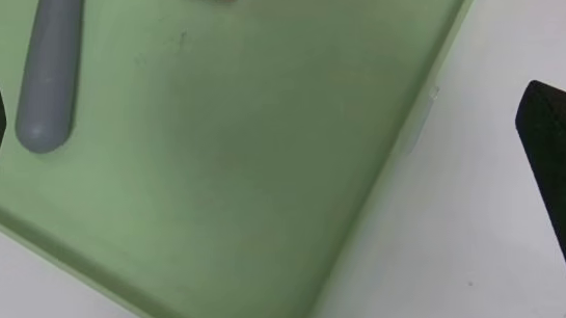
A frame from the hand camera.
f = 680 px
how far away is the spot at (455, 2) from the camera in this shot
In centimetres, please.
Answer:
Approximately 29 centimetres.
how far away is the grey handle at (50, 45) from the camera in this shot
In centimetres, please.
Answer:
Approximately 29 centimetres.
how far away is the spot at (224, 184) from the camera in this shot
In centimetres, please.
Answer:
Approximately 29 centimetres.
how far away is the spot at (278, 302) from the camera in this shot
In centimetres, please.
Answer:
Approximately 28 centimetres.
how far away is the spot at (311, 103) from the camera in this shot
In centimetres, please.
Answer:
Approximately 29 centimetres.
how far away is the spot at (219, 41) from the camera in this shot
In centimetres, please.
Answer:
Approximately 30 centimetres.
